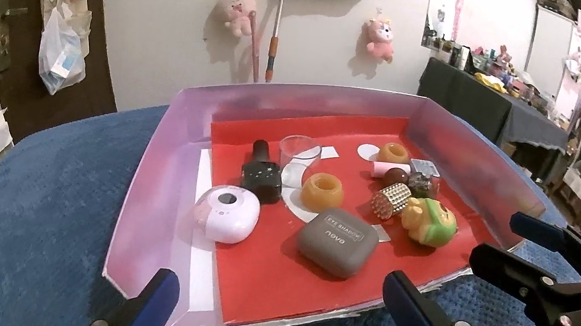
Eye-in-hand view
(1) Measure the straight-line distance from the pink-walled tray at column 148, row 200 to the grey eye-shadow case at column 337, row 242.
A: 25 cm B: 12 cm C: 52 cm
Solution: B
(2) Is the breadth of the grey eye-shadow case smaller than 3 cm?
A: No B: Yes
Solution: A
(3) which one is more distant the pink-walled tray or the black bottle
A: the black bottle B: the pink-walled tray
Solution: A
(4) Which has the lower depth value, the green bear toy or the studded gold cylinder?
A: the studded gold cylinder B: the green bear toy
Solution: B
